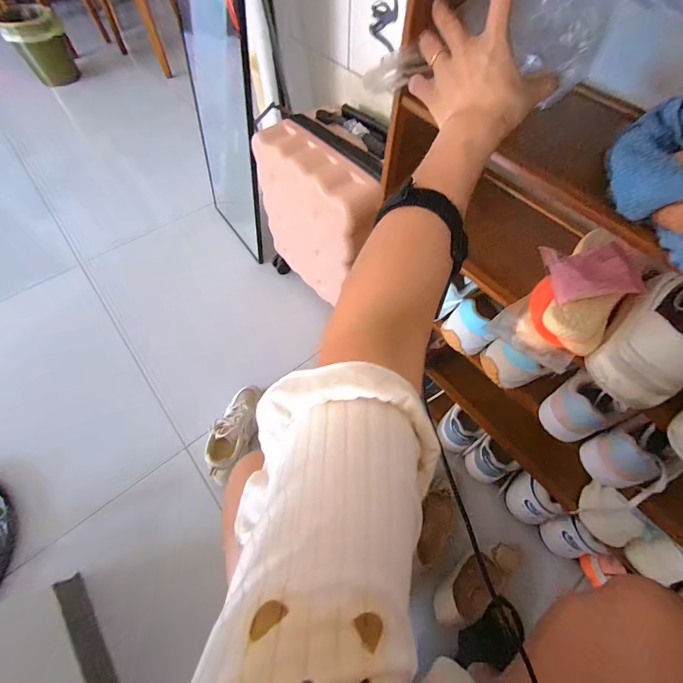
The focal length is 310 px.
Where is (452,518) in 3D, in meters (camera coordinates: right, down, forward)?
(0.253, 0.404, 0.717)

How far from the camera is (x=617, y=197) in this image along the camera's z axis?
28.1 cm

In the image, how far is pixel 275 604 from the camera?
0.105 meters

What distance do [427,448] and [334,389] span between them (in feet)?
0.197

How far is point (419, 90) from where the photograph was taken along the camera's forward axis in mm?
313

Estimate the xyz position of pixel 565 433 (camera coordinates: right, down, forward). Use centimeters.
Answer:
(33.8, 13.9, 47.4)

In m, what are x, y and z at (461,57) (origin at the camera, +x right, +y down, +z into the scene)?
(0.108, -0.255, 0.282)

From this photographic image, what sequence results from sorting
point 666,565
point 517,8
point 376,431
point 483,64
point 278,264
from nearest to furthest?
point 376,431, point 483,64, point 517,8, point 666,565, point 278,264

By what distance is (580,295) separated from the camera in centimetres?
37.8

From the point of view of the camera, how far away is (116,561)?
711 mm

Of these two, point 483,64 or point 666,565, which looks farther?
point 666,565

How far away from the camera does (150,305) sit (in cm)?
129.1

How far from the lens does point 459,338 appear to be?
1.785ft

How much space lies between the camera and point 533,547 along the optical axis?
2.306ft

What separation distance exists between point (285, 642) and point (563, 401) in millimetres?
509

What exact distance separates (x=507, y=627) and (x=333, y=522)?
0.758m

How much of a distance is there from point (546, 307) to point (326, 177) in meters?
0.478

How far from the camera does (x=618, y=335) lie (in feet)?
1.191

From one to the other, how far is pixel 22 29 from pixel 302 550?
264.4cm

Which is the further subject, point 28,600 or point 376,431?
point 28,600

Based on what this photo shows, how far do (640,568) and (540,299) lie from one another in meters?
0.528

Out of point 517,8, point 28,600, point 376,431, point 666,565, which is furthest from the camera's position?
point 28,600
